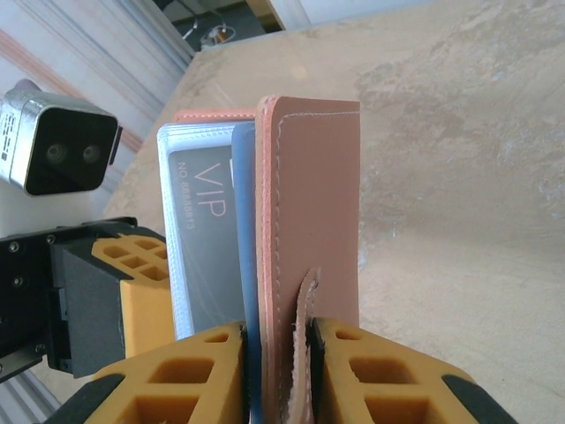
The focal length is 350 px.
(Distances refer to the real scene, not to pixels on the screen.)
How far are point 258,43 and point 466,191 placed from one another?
518 mm

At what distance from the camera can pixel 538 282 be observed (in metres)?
0.282

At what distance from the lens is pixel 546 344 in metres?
0.261

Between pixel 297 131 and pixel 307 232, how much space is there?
0.027m

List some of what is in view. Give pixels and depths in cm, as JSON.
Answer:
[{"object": "grey VIP card", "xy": [207, 247], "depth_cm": 10.7}]

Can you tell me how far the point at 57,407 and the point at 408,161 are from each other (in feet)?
1.910

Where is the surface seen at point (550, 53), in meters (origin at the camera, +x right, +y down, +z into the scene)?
(0.290, -0.168, 0.371)

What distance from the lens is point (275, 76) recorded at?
605mm

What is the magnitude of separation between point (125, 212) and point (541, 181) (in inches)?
24.28

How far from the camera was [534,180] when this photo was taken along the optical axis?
31.9 centimetres

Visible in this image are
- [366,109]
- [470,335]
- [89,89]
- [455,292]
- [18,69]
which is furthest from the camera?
[89,89]

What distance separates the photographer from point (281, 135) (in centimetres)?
7.9

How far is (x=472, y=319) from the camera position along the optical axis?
0.292 meters

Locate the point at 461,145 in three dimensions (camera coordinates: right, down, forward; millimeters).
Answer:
(195, -69, 372)

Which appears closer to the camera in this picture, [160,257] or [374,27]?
[160,257]

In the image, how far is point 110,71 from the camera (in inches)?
28.21

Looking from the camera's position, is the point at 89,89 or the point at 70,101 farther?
the point at 89,89

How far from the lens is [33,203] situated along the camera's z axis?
16.7 centimetres
